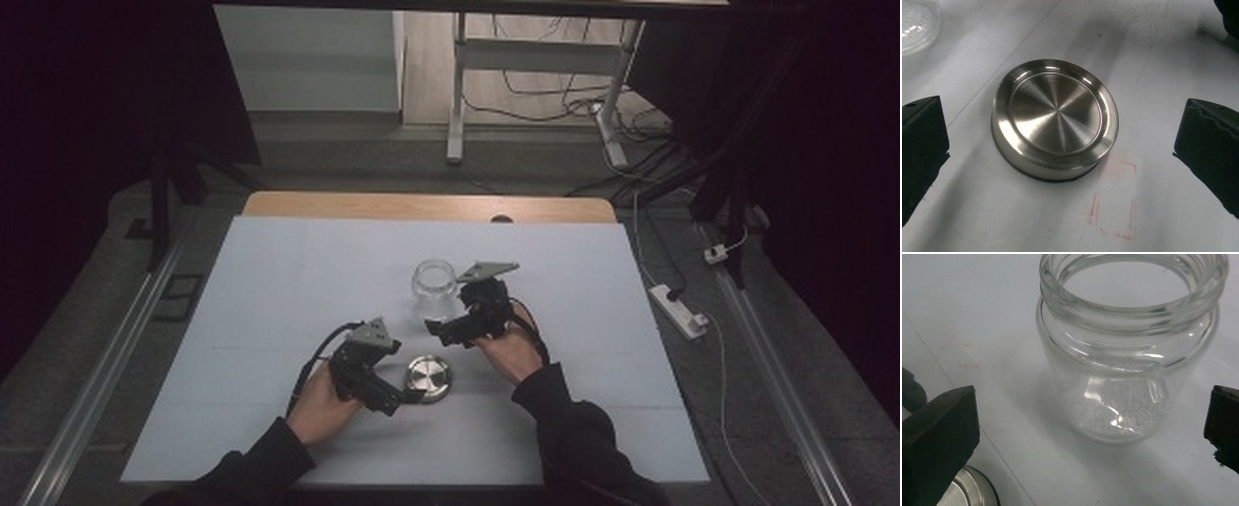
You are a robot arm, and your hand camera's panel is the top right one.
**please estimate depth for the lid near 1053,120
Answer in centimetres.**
12.5

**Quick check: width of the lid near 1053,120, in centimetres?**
6.9

